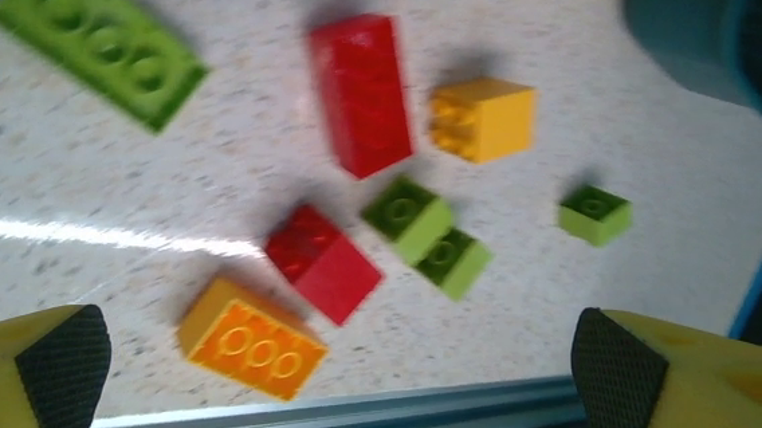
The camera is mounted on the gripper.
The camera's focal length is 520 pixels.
Moving your eyes upward from the bottom of the picture, which do you hit first: the orange brick at pixel (254, 338) or the yellow brick at pixel (480, 118)? Answer in JSON. Answer: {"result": "the orange brick"}
Suppose the green plate at pixel (97, 38) gets flicked horizontally so it leaves the picture as soon as possible. Does it go right or left? Answer in JSON. Answer: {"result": "left"}
Interpolating halfway from the orange brick at pixel (254, 338) toward the yellow brick at pixel (480, 118), is the new point to the left or right of where you started? Answer in JSON. Answer: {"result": "right"}
